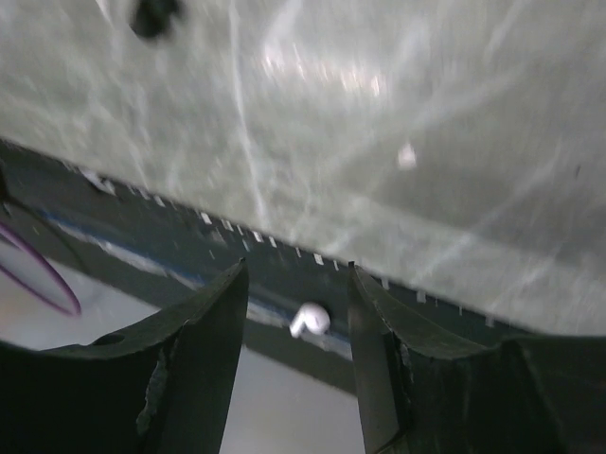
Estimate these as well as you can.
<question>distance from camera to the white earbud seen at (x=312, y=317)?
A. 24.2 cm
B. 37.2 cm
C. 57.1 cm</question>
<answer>A.</answer>
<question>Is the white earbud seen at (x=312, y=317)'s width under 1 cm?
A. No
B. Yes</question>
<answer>A.</answer>
